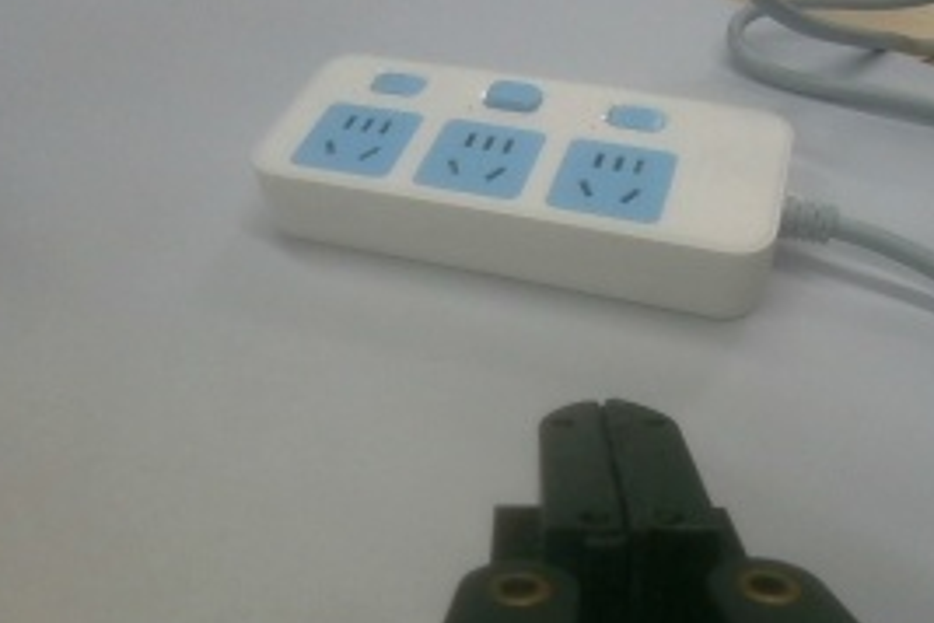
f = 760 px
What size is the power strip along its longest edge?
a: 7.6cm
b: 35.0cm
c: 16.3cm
c: 16.3cm
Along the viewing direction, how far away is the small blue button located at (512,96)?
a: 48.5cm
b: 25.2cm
b: 25.2cm
